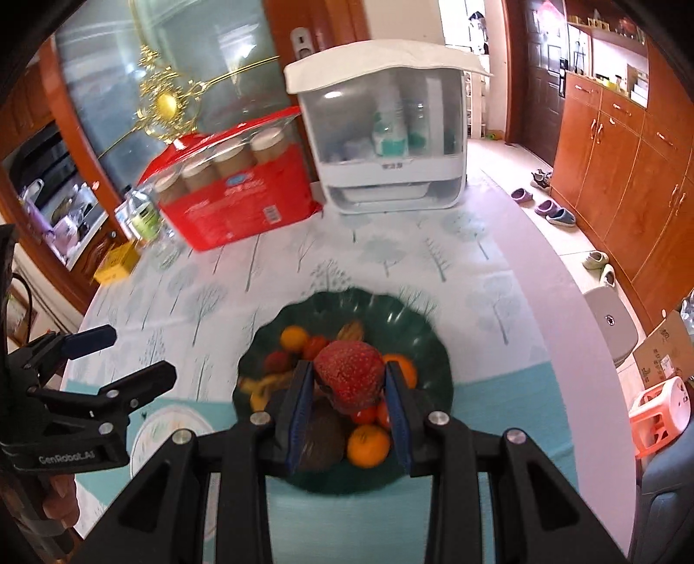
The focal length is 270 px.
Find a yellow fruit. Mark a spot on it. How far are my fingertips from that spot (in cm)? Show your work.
Where the fingertips would meet: at (350, 371), depth ~ 12.9 cm
Yellow fruit: at (295, 337), depth ~ 30.1 cm
Ahead = object depth - fingertip depth = 30.1 - 12.9 = 17.2 cm
Right of the fingertips ~ -6.2 cm
Down from the fingertips ~ 0.9 cm
Total distance = sqrt(ahead**2 + right**2 + down**2) = sqrt(17.2**2 + (-6.2)**2 + 0.9**2) = 18.3 cm
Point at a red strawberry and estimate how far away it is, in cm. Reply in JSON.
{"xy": [348, 367], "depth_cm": 10.9}
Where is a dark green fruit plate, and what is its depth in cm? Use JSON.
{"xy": [394, 328], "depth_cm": 30.4}
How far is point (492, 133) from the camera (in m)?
2.270
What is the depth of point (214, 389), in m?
0.308
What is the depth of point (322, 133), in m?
0.351
